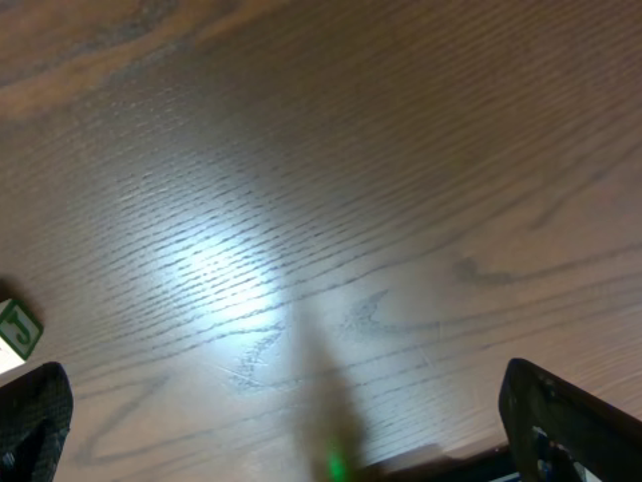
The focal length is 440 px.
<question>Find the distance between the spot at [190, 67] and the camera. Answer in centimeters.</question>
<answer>20.9</answer>
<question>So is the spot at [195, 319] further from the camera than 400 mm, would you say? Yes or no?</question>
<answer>No.</answer>
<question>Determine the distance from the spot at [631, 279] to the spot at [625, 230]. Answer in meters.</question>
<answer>0.042</answer>
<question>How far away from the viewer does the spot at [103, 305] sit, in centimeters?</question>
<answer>25.8</answer>
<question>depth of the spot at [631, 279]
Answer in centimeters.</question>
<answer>32.4</answer>
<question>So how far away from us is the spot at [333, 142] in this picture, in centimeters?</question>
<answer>24.0</answer>
